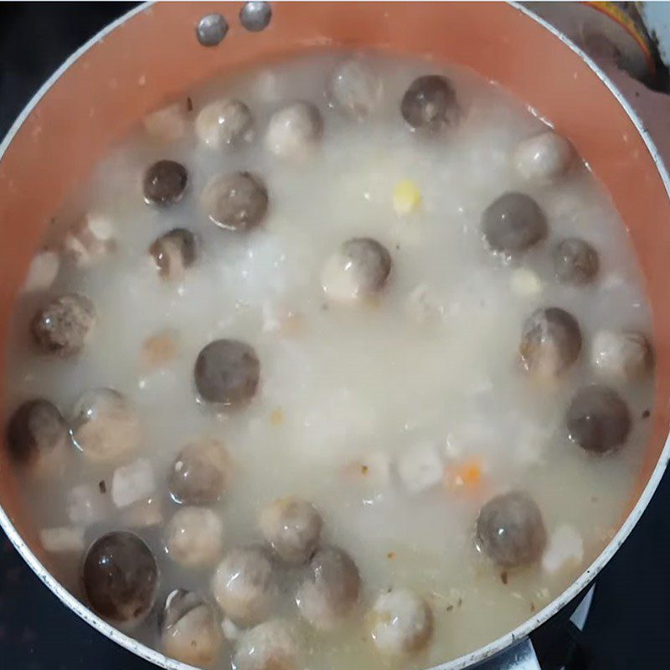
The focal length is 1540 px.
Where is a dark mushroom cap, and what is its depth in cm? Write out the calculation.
Position in the image: (120, 577)
Opposite edges: (115, 531), (125, 623)
Size in the image = √((125 - 115)² + (623 - 531)²) = 93 px
Actual size ≈ 3.5 cm
Depth = focal length · actual size / size in the image = 1540 · 3.5 / 93 = 58.0 cm
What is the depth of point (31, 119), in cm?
62.3
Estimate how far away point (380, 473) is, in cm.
61.4
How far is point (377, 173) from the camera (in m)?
0.67
